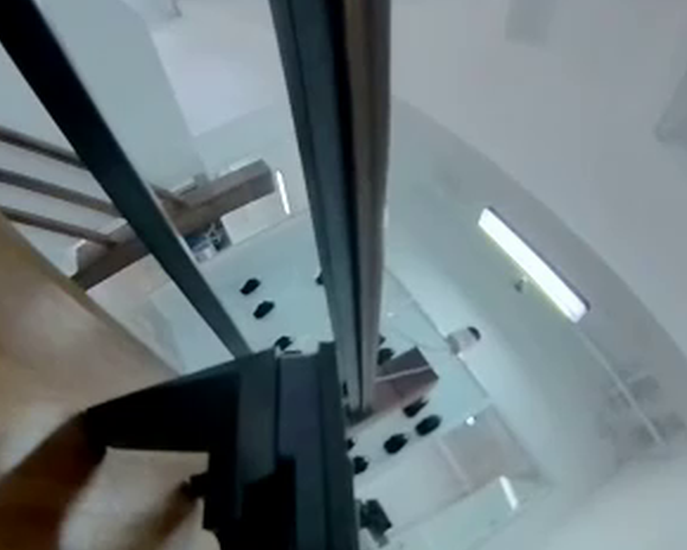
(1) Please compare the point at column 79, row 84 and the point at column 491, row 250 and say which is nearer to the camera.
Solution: point at column 79, row 84
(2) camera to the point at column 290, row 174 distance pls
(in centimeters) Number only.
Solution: 424
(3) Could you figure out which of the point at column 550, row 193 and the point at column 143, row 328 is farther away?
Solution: point at column 143, row 328
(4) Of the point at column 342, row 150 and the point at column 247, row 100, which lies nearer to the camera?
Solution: point at column 342, row 150
